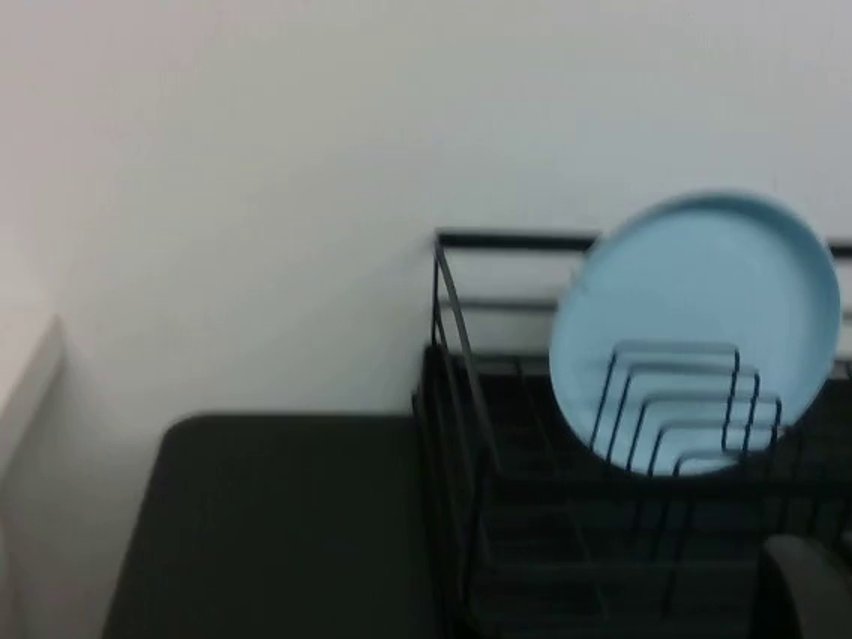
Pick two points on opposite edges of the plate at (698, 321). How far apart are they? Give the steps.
Actual span ≈ 20.6 cm
Edge pixels: (552, 333), (837, 333)
Span in pixels = 837 - 552 = 285 px
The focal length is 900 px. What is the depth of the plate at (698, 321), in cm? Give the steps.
Distance from the camera = focal length · actual span / span in pixels = 900 · 20.6 / 285 = 65.1 cm
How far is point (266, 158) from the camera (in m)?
0.658
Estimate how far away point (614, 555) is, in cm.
59.5
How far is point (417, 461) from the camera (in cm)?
70.6
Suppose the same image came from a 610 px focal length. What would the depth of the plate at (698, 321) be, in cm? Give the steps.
Distance from the camera = focal length · actual span / span in pixels = 610 · 20.6 / 285 = 44.1 cm
